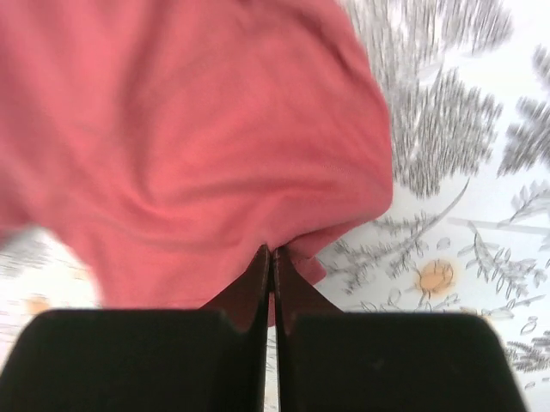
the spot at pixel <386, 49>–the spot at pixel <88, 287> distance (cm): 22.8
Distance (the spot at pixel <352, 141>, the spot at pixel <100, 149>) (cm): 13.7
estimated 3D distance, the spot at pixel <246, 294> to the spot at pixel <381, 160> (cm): 10.9
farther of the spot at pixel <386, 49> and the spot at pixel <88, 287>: spot at pixel <88, 287>
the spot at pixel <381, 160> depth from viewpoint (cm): 16.7
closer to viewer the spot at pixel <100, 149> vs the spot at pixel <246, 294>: spot at pixel <246, 294>
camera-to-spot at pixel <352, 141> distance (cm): 16.7
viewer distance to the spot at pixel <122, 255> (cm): 20.8
